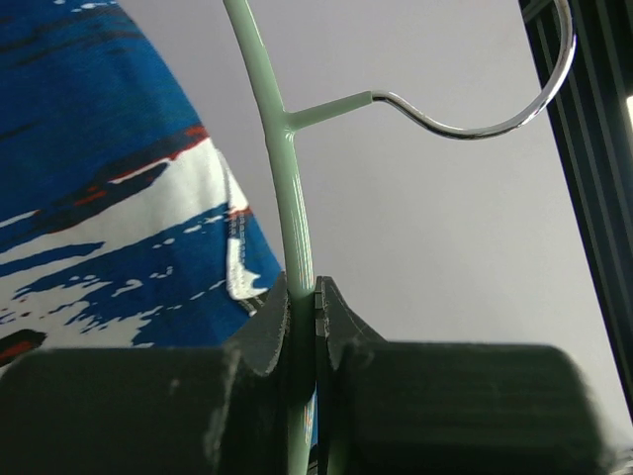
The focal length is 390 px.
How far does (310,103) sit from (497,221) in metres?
0.34

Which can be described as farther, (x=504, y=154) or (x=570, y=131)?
(x=570, y=131)

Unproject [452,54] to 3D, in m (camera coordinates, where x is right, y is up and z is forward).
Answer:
(0.203, 0.277, 0.578)

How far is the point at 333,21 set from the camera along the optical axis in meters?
0.57

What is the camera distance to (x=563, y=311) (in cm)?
60.4

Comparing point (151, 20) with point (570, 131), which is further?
point (570, 131)

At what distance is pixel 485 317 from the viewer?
0.60 metres

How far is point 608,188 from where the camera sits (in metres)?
2.17

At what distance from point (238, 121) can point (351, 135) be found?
0.17m

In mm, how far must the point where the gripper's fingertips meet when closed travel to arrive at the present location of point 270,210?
456

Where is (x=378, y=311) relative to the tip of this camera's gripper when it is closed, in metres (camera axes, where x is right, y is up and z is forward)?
(0.098, -0.093, 0.456)

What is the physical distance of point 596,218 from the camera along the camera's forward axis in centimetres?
231.2

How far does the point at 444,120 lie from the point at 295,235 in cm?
53.7

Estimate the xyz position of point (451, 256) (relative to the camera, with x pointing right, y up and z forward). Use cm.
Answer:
(20.7, -2.6, 60.0)

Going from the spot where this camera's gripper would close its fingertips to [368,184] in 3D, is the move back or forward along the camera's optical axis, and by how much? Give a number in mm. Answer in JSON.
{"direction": "forward", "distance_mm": 443}

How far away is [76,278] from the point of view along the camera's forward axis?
169mm

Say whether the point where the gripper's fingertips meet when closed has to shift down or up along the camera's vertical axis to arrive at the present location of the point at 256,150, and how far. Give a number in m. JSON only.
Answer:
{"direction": "up", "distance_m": 0.153}

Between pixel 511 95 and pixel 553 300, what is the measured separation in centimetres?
32.3

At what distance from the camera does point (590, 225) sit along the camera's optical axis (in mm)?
2379

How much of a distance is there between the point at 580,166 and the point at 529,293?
2209mm

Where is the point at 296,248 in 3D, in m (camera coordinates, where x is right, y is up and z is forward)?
(-0.007, -0.003, 0.120)

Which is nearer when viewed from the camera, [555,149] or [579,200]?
[555,149]

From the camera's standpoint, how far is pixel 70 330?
169 mm

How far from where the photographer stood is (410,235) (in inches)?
23.52

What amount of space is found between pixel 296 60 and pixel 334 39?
6.6 cm
